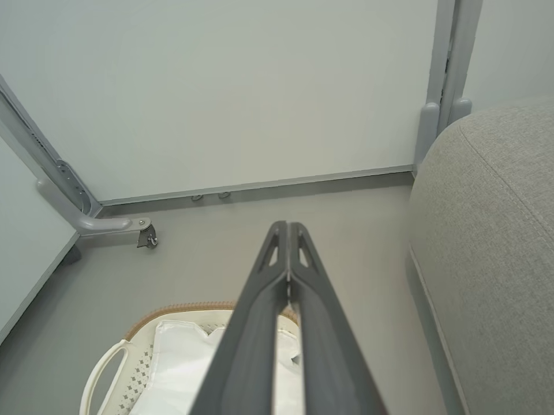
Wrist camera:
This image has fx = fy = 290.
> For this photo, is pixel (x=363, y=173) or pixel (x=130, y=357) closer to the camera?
pixel (x=130, y=357)
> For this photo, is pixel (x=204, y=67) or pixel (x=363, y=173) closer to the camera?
pixel (x=204, y=67)
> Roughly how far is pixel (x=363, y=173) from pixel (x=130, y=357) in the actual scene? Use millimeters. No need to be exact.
approximately 637 millimetres
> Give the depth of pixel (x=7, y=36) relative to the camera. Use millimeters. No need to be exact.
approximately 574 millimetres
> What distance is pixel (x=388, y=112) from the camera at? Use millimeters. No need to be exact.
approximately 637 millimetres
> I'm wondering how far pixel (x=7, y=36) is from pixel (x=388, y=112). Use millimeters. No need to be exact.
approximately 846 millimetres
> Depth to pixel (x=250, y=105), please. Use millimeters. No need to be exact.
approximately 648 millimetres
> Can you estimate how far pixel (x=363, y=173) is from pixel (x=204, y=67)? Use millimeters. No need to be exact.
approximately 460 millimetres
